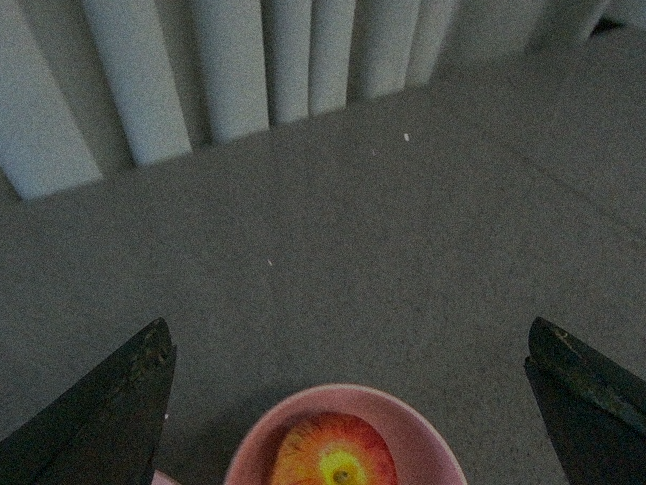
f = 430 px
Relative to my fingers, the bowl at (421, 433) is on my right.
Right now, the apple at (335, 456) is 15.5 cm from the gripper tips.
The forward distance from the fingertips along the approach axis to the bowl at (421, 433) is 7.2 cm.
